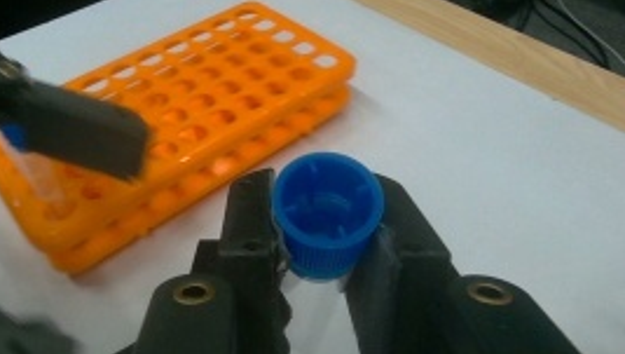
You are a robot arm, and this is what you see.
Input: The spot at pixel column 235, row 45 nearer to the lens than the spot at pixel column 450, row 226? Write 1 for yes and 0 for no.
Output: 0
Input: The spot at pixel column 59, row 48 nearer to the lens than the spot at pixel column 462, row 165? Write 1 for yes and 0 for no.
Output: 0
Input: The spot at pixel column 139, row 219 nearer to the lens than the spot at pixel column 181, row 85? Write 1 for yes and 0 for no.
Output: 1
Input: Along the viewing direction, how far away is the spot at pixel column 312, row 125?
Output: 14.4in
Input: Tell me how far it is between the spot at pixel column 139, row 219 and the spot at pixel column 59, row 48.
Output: 10.1in
